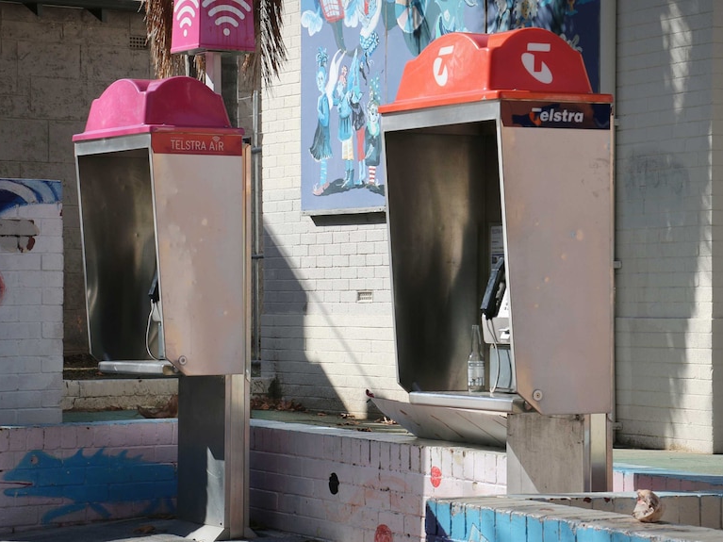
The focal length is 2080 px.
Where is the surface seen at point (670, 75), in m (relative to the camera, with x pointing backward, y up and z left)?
(-14.47, 1.36, -2.16)

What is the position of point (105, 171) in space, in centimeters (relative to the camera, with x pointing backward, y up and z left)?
(-1367, 66, 169)

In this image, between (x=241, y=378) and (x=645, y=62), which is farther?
(x=645, y=62)

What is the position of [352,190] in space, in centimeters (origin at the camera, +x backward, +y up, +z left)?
(-1855, 72, 8)

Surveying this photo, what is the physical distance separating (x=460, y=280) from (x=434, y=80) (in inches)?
59.5

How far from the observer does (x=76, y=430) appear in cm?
1356

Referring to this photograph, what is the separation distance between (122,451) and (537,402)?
6.09 meters

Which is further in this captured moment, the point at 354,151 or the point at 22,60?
the point at 22,60

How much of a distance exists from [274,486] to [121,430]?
125cm

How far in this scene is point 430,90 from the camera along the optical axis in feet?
29.1

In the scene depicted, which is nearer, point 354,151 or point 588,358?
point 588,358

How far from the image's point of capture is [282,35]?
20.1 metres

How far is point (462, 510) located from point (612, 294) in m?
1.64

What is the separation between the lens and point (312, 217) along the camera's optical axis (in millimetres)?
19285

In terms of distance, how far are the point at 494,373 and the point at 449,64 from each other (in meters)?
1.47

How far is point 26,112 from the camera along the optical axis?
979 inches

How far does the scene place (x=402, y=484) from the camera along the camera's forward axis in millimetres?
11533

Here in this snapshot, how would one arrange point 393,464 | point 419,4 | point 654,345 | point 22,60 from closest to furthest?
point 393,464 < point 654,345 < point 419,4 < point 22,60

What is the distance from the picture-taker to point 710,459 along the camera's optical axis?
41.6 ft

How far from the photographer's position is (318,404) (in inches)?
756

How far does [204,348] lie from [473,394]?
3.37 meters

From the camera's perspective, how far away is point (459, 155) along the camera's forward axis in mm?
10077

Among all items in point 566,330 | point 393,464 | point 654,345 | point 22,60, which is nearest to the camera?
point 566,330
